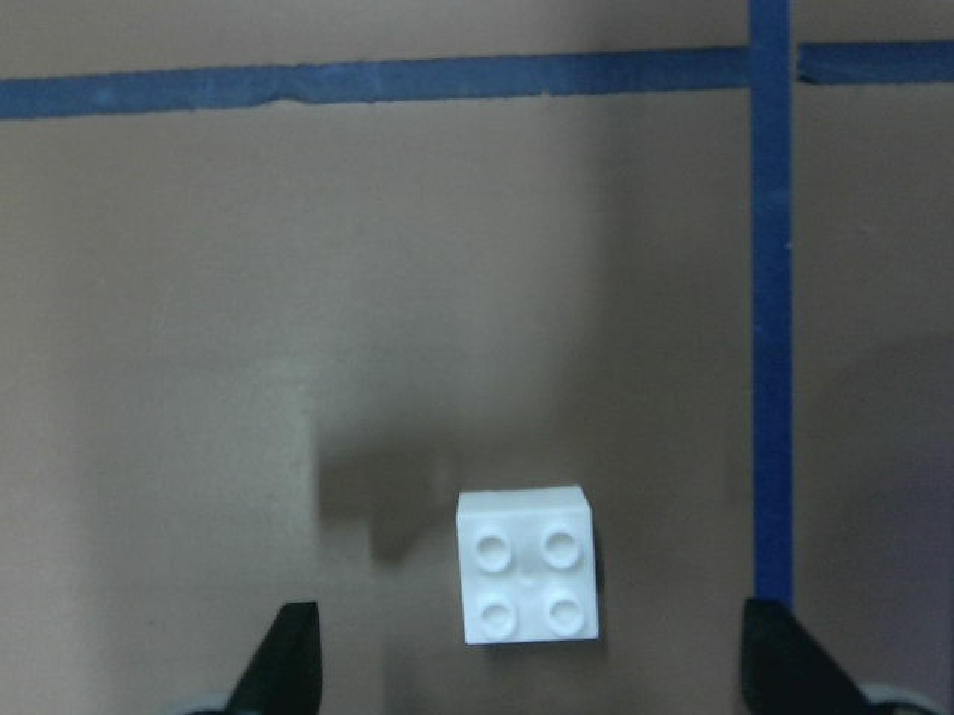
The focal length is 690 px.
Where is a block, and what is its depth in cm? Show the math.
Pixel: (525, 539)
Edges: (522, 490), (531, 640)
Apparent size = √((531 − 522)² + (640 − 490)²) = 150 px
Real size ≈ 3.4 cm
Distance = focal length × real size / apparent size = 690 × 3.4 / 150 = 15.6 cm
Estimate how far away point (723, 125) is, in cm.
16.1
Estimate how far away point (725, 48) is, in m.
0.159
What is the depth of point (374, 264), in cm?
16.6
